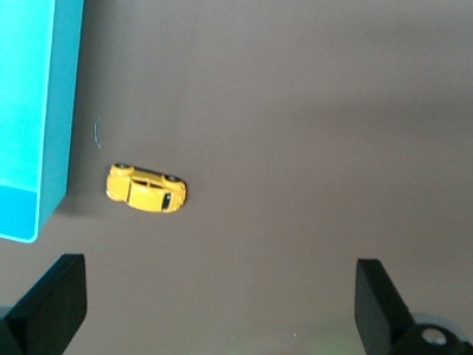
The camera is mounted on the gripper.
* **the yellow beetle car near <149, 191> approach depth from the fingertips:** 16.7 in
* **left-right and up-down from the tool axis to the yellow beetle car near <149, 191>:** left by 4.7 in; down by 3.1 in
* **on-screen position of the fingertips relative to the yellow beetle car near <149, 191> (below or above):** below
